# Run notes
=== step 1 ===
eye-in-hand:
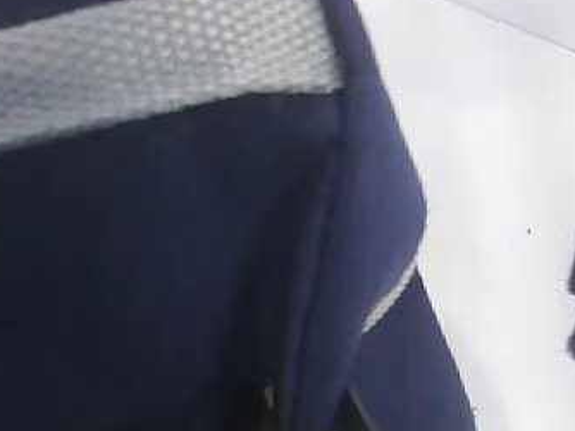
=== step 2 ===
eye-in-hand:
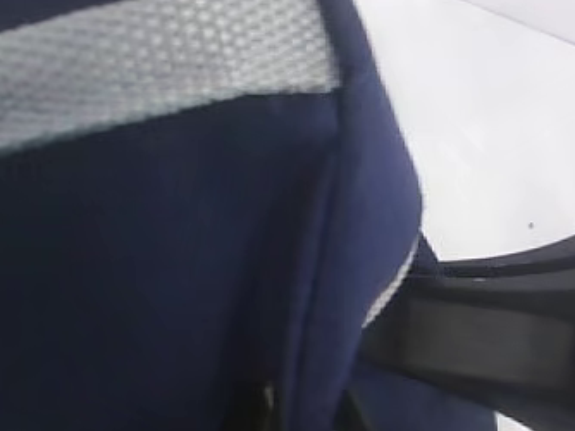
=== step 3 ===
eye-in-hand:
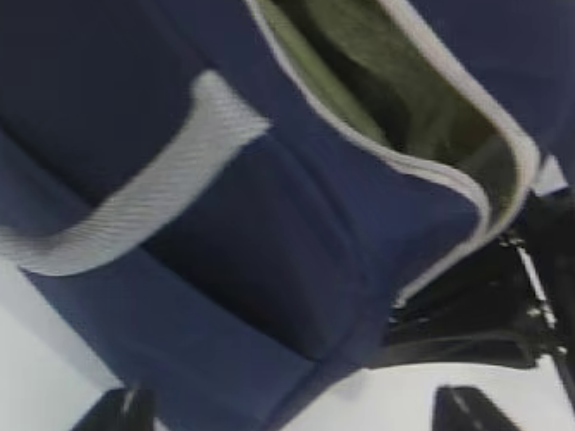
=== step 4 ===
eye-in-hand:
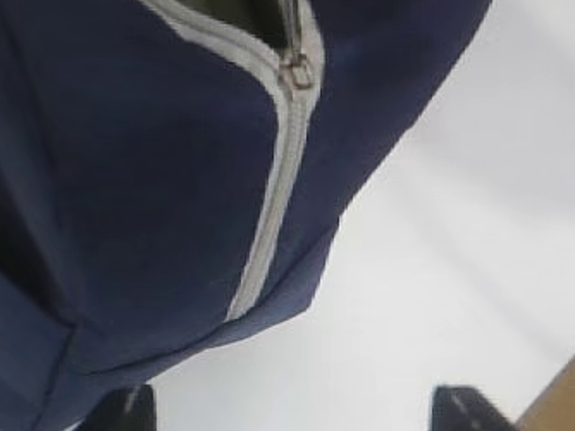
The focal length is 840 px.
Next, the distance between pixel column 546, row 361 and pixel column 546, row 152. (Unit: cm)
11.8
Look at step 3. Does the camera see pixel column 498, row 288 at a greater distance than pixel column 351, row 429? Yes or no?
no
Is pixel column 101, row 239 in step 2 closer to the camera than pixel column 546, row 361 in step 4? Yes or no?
yes
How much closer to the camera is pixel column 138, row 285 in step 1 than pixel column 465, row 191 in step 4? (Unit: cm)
31.7
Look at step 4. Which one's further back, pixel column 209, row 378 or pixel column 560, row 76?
pixel column 560, row 76
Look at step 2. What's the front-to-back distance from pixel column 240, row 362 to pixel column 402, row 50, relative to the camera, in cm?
43.6
